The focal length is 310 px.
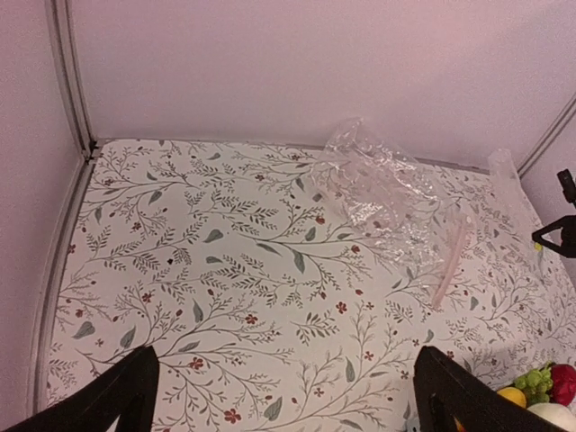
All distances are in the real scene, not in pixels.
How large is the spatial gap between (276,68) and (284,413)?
1.672 ft

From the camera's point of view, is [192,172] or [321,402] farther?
[192,172]

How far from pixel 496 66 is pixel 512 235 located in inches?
15.57

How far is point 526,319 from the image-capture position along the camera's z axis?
1.514 feet

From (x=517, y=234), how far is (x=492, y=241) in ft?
0.41

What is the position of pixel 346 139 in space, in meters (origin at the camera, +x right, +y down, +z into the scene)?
(0.112, -0.134, 0.546)

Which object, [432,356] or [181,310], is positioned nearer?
[432,356]

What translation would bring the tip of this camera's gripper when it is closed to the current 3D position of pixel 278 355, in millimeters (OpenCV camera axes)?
(-8, 127, 261)

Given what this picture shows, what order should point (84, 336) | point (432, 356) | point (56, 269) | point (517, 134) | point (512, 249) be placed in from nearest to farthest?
point (432, 356), point (84, 336), point (56, 269), point (512, 249), point (517, 134)

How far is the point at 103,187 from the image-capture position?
444 mm

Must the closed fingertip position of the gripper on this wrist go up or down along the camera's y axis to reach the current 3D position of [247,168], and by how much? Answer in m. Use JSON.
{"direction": "up", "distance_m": 0.128}

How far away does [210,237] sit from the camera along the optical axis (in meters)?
0.44

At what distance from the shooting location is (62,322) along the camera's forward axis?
306 millimetres

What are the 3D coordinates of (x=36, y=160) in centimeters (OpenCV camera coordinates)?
(-36.6, -7.6, 34.7)

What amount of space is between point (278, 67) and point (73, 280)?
1.500 feet

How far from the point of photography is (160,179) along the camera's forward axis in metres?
0.48

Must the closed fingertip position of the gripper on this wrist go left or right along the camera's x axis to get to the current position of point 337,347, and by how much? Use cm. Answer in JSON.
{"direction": "right", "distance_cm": 7.0}

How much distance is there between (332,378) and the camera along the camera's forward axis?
34.8 centimetres

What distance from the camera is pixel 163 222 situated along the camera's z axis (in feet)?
1.42

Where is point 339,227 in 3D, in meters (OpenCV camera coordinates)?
(0.090, 0.025, 0.501)

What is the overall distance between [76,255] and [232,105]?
362 millimetres

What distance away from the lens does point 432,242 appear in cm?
52.6

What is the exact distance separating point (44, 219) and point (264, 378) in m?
0.40

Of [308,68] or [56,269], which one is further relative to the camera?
[308,68]

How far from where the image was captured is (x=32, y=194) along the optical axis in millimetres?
341

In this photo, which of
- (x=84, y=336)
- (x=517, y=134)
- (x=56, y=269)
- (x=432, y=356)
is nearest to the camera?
(x=432, y=356)

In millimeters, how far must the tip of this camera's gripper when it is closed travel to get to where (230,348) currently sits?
286
